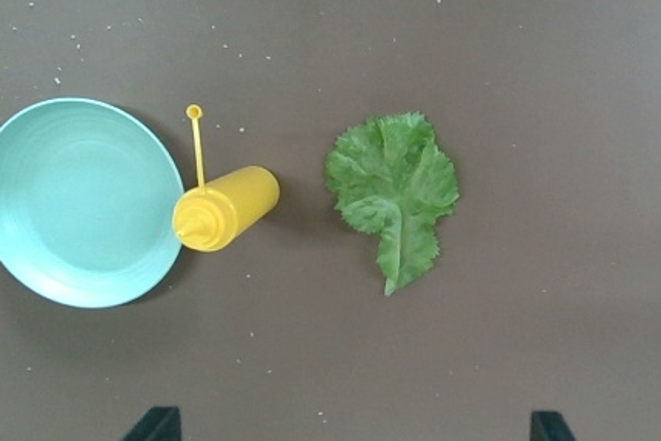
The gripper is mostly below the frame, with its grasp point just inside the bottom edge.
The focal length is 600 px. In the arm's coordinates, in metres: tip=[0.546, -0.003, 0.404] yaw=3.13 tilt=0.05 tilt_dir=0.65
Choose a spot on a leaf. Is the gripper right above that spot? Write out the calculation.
Leaf: at (391, 179)
Spot straight below the gripper: (402, 210)
Error right in the image ≈ -0.009 m
Error up in the image ≈ 0.030 m
Image right, in the arm's axes = (cos(yaw), sin(yaw)) = (cos(3.13), sin(3.13)) = (-1.000, 0.012)
Image up, in the arm's axes = (-sin(yaw), cos(yaw)) = (-0.012, -1.000)
Move = error right · image right + error up · image up = -0.009 · (-1.000, 0.012) + 0.030 · (-0.012, -1.000) = (0.009, -0.030) m
Goal = tip + move = (0.546, -0.003) + (0.009, -0.030) = (0.555, -0.033) m
Length of the move = √(0.009² + (-0.030)²) = 0.031 m
Lined up (within 0.02 m)? 0.031 ≥ 0.02, so no
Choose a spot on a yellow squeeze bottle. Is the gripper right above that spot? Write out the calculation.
Yellow squeeze bottle: at (228, 205)
Spot straight below the gripper: (402, 210)
Error right in the image ≈ -0.121 m
Error up in the image ≈ 0.025 m
Image right, in the arm's axes = (cos(yaw), sin(yaw)) = (cos(3.13), sin(3.13)) = (-1.000, 0.012)
Image up, in the arm's axes = (-sin(yaw), cos(yaw)) = (-0.012, -1.000)
Move = error right · image right + error up · image up = -0.121 · (-1.000, 0.012) + 0.025 · (-0.012, -1.000) = (0.121, -0.026) m
Goal = tip + move = (0.546, -0.003) + (0.121, -0.026) = (0.667, -0.029) m
Length of the move = √(0.121² + (-0.026)²) = 0.124 m
Lined up (within 0.02 m)? 0.124 ≥ 0.02, so no
